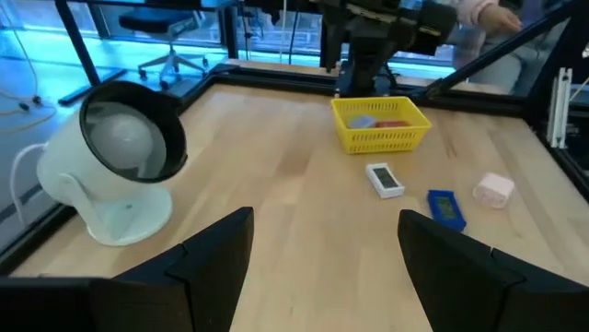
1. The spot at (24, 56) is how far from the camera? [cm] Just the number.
319.7
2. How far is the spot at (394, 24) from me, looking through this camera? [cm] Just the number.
36.0
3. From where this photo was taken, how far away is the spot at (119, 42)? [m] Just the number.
3.576
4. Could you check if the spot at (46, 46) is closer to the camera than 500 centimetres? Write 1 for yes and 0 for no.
1
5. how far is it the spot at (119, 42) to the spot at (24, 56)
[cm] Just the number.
93.5
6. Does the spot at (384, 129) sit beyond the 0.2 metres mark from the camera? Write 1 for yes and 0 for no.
1
